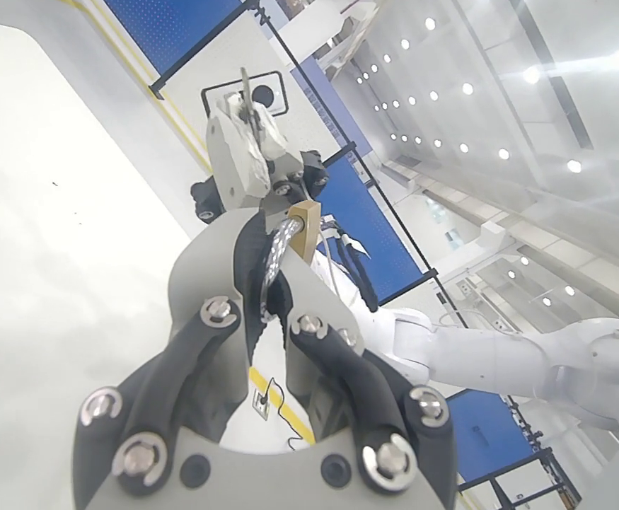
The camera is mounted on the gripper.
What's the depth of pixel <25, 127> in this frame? 1.3 feet
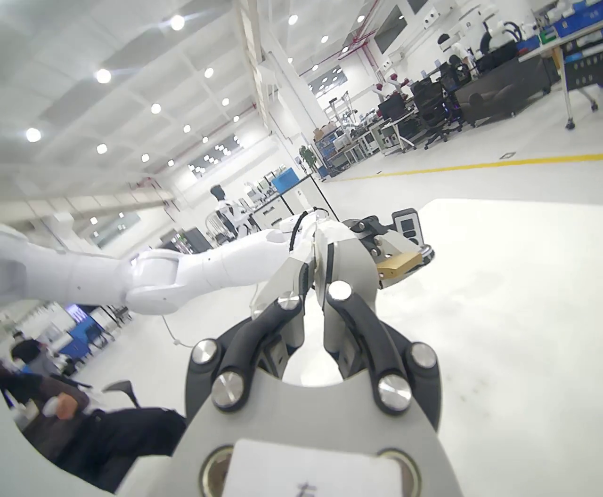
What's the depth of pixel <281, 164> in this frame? 21.7 feet
